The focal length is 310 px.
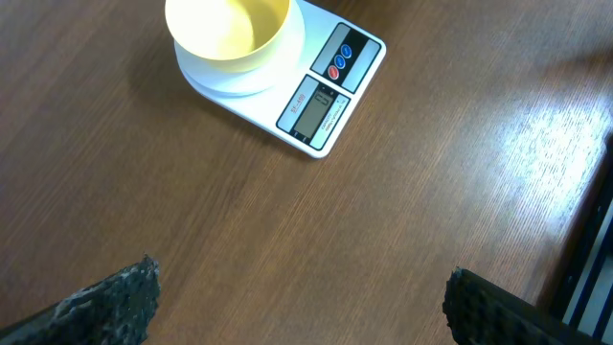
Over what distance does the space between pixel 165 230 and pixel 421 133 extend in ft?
0.971

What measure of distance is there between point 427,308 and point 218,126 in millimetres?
290

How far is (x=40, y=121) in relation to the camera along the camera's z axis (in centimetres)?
36.9

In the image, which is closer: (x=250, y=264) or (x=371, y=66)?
(x=250, y=264)

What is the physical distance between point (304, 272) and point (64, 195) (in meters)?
0.283

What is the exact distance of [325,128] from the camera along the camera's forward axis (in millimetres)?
327

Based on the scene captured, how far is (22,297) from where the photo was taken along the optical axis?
1.072 ft

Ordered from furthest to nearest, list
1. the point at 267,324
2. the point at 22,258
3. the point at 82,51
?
the point at 82,51
the point at 22,258
the point at 267,324

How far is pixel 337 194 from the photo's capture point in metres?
0.329

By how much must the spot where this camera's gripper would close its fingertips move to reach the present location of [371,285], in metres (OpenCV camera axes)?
(0.065, 0.078, 0.213)

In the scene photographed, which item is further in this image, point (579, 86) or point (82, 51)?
point (82, 51)

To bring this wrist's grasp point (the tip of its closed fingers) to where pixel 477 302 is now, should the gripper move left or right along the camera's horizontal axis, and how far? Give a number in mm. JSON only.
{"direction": "right", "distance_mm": 47}

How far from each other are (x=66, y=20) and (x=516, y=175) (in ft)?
1.873

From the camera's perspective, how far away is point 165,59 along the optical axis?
37.6cm

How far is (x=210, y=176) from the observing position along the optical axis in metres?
0.341

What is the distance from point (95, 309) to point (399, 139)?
314mm

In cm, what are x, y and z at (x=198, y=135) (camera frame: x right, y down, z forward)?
(-12.3, -4.3, 35.2)

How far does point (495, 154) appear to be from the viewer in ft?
1.077

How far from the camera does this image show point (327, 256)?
317 millimetres

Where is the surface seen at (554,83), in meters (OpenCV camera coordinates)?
(0.274, -0.099, 0.341)

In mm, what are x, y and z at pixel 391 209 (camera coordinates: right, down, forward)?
(88, 38, 323)

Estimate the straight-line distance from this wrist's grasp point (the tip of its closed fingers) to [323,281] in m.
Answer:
0.230

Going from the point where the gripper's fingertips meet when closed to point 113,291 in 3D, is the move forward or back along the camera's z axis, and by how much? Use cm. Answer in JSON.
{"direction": "back", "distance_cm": 2.1}

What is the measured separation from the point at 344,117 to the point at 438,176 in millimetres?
117

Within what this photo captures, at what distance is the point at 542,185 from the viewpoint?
31.9 centimetres

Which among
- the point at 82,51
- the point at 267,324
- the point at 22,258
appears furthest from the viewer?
the point at 82,51
